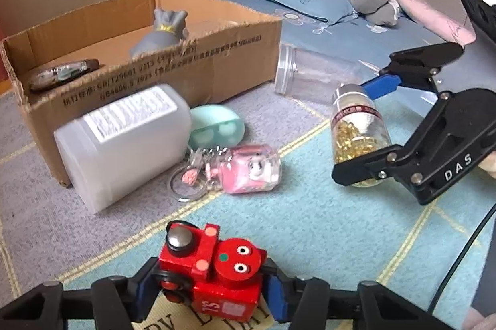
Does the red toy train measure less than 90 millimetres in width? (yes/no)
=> Yes.
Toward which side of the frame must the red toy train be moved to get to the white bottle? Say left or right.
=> Left.
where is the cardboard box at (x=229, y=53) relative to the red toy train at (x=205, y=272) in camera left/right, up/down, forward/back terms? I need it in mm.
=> Right: 18 millimetres, up: 155 millimetres and forward: 129 millimetres.
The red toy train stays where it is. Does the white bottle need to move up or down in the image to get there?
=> Down.
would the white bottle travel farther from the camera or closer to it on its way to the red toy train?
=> Closer.
